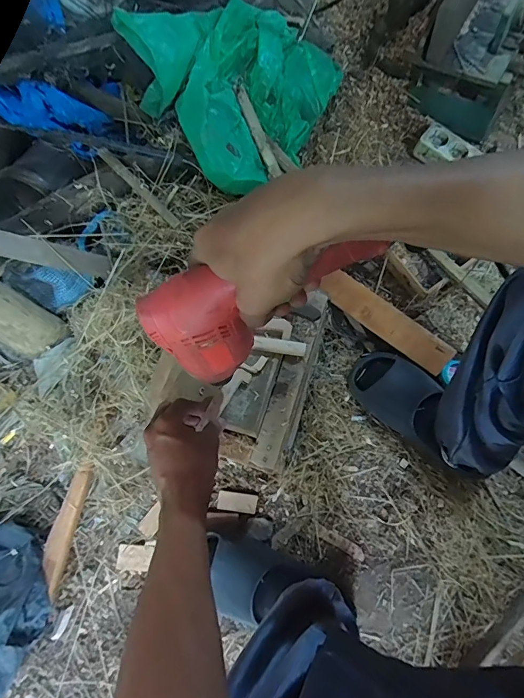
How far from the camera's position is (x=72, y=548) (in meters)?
0.65

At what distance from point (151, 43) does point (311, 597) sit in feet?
2.73

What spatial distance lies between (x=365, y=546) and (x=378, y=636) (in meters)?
0.12

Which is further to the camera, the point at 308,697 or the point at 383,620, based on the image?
the point at 383,620

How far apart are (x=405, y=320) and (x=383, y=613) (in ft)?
1.50

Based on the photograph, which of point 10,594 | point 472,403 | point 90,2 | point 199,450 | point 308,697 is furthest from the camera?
point 90,2

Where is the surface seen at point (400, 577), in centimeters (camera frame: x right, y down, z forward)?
(21.1, 34.9, 61.4)

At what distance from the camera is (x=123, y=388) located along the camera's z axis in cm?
66.4

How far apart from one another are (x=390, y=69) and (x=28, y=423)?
0.93 meters

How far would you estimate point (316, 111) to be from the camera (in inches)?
31.31

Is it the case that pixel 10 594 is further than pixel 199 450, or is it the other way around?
pixel 10 594

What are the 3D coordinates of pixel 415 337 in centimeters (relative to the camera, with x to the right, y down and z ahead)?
(26.0, -1.8, 68.1)

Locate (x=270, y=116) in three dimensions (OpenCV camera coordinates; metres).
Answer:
(0.016, -0.422, 0.743)

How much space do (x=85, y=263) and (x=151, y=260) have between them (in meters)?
0.11

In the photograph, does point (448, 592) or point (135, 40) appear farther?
point (135, 40)

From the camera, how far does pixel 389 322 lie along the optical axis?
0.69 m

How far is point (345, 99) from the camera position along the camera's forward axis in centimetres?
85.0

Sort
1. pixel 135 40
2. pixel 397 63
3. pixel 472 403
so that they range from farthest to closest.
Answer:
pixel 397 63 > pixel 135 40 > pixel 472 403

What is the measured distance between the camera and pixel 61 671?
600 millimetres

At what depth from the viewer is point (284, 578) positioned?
0.57m

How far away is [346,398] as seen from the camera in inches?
27.09

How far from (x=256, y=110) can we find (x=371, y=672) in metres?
0.81

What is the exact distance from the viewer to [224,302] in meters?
0.27
